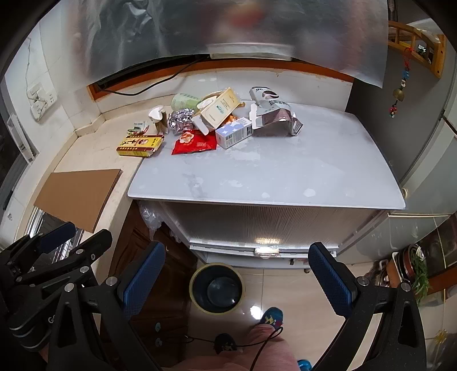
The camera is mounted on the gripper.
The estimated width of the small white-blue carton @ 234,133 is 0.06 meters.
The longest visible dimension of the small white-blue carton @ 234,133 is 0.10 meters.
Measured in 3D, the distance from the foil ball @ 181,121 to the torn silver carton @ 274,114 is 0.26 meters.
